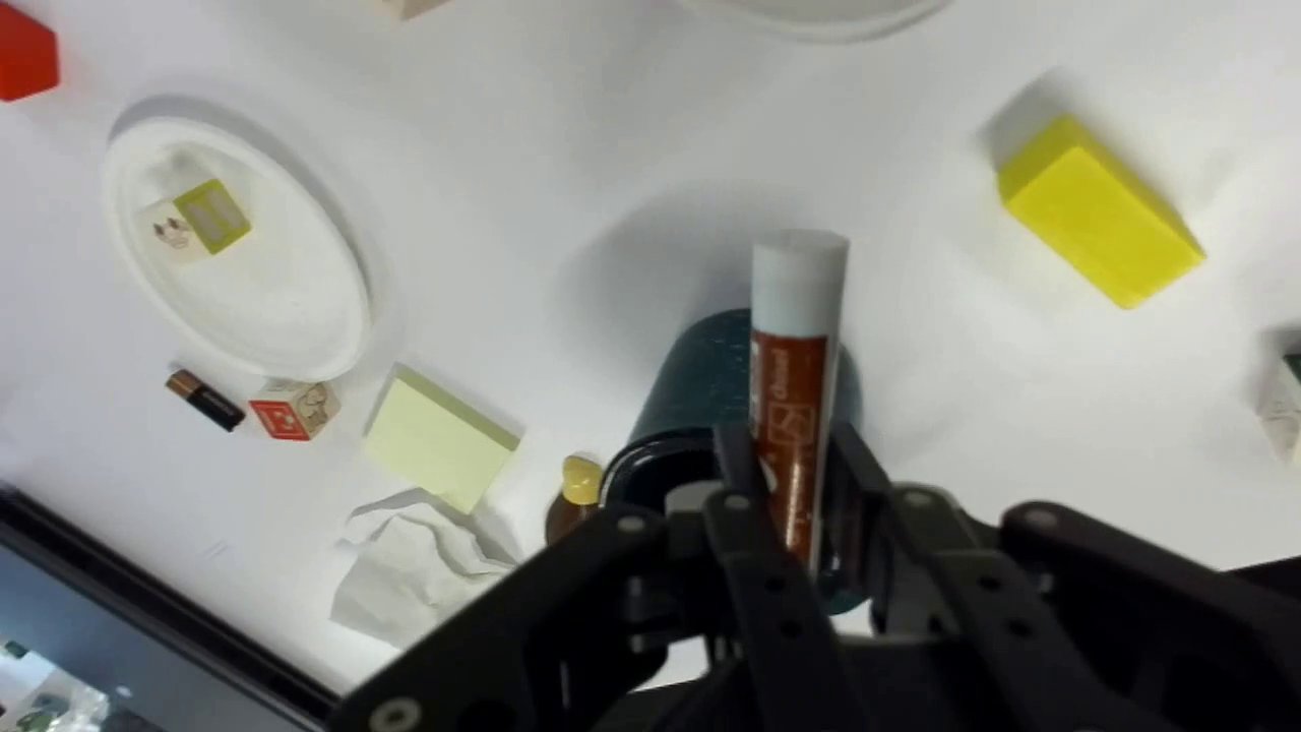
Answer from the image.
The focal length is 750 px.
Sanity check: how long is the yellow block seen at (1104, 218) really? Answer in cm. Use a full sentence.
Answer: Along its longest axis, the yellow block seen at (1104, 218) measures 6.5 cm.
Would the toy block seen at (211, 218) make it through a 2 cm-wide passage? True or false?
Answer: False
Can you tell me which is farther away, the marker or the plate? Use a full sentence.
Answer: Of the marker and the plate, the one with the larger depth is the plate.
Could you work out the distance between the yellow block seen at (1104, 218) and the marker seen at (793, 397)? Answer in cm. Use a full sentence.
Answer: The direct distance between the yellow block seen at (1104, 218) and the marker works out to 15.9 cm.
How far back from the lens is the crumpled napkin? Answer in cm. Use a full sentence.
Answer: From where the picture was taken, the crumpled napkin is about 52.5 cm away.
What's the length of the vector from the toy block seen at (211, 218) to the crumpled napkin seen at (413, 586)? Answer in cm. Use a full sentence.
Answer: The Euclidean distance from the toy block seen at (211, 218) to the crumpled napkin measures 28.1 cm.
